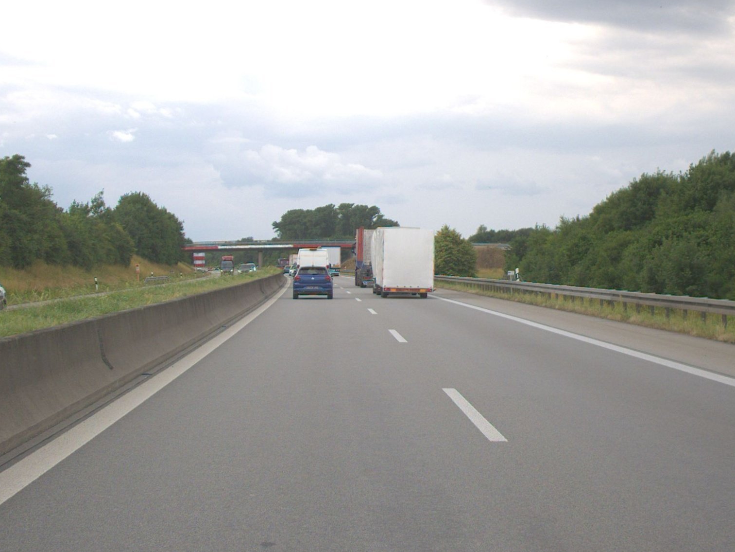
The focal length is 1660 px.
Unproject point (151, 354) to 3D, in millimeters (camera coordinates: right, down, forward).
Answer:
(-2948, 1066, 22734)

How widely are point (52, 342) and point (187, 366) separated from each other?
785cm

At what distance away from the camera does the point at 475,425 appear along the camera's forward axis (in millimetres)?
15456

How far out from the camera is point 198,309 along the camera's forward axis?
31.5m

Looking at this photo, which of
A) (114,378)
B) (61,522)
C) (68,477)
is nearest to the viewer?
(61,522)

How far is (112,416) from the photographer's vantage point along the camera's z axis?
1619cm

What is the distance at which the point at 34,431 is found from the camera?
1369 centimetres

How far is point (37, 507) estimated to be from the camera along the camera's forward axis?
1012 centimetres

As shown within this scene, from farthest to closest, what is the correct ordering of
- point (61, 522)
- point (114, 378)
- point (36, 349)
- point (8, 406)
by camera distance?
1. point (114, 378)
2. point (36, 349)
3. point (8, 406)
4. point (61, 522)

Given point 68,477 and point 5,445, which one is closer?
point 68,477

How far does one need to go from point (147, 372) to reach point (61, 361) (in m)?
5.24

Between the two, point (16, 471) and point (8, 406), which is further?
point (8, 406)

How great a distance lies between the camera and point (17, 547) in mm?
8752

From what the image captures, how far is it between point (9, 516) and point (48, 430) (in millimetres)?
4436

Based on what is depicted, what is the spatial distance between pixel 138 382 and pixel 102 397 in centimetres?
286

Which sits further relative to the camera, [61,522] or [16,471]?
[16,471]

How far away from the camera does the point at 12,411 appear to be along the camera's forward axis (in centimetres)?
1359

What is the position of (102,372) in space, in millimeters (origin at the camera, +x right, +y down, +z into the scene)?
(-2927, 1062, 18333)

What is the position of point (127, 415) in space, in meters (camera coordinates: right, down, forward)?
(-2.36, 1.36, 16.35)

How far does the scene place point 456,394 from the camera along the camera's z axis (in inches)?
752

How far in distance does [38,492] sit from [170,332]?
600 inches

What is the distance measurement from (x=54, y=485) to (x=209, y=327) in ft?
69.9

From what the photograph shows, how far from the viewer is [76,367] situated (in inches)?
667
